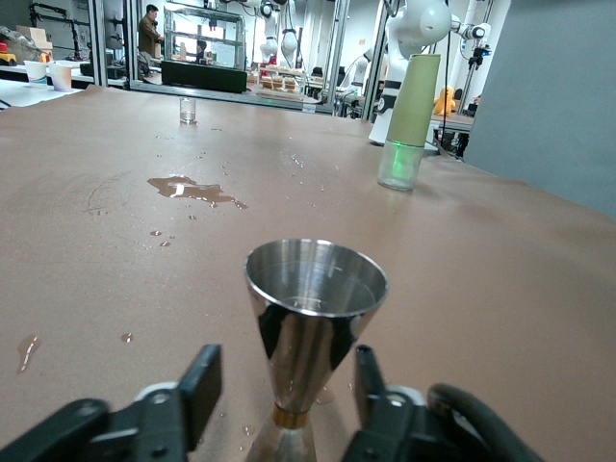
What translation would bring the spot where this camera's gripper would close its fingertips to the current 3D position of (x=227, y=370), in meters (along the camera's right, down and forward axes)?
(-0.042, 0.023, 0.069)

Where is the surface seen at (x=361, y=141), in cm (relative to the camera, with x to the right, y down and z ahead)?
(16.0, -29.4, 118.0)

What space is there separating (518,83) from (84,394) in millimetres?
1951

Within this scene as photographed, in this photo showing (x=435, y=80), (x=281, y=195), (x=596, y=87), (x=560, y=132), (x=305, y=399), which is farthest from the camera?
(x=560, y=132)

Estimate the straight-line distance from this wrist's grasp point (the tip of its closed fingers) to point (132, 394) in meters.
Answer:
0.103

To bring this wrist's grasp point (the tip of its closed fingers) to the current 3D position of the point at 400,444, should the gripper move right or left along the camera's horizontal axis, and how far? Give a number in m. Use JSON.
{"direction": "right", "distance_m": 0.032}

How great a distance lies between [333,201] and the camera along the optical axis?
0.577 m

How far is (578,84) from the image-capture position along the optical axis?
4.562 ft

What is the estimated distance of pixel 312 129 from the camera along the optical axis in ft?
4.194

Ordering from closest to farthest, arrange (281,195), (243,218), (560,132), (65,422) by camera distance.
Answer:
1. (65,422)
2. (243,218)
3. (281,195)
4. (560,132)

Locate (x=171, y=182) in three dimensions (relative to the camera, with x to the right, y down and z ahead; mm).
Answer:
(-207, -78, 554)

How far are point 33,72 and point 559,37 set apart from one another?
1.999 meters

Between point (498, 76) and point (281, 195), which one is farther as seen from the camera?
point (498, 76)

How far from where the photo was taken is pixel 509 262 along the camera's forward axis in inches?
17.98

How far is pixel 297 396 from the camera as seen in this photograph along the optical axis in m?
0.133

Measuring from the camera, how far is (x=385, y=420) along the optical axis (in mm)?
104

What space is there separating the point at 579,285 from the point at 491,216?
22.0cm

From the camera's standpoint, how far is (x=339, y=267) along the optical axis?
0.138 m

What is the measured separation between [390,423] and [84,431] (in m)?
0.082

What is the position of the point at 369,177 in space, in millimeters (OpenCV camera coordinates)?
(118, -116, 756)

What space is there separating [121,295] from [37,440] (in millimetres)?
207

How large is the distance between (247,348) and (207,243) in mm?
164

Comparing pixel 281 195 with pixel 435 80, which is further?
pixel 435 80

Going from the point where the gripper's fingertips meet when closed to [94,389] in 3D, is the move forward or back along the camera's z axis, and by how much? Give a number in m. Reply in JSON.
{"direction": "forward", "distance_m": 0.042}

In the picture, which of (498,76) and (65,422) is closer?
(65,422)

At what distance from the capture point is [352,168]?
31.51 inches

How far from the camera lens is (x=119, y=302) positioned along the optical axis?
0.915 feet
